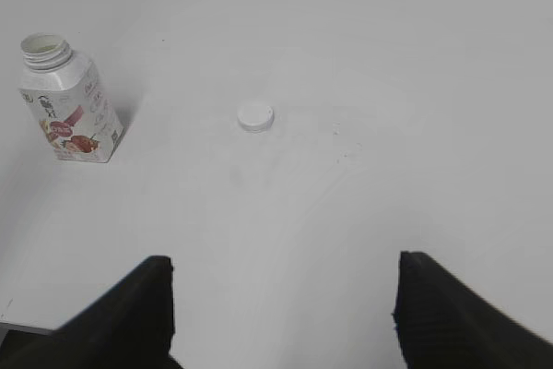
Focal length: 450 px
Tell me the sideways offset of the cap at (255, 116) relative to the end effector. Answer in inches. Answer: 1.0 inches left
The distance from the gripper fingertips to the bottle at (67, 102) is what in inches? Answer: 14.1 inches
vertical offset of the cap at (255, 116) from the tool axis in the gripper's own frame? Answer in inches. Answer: 2.1 inches down
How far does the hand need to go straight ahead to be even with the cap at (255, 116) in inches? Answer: 15.0 inches
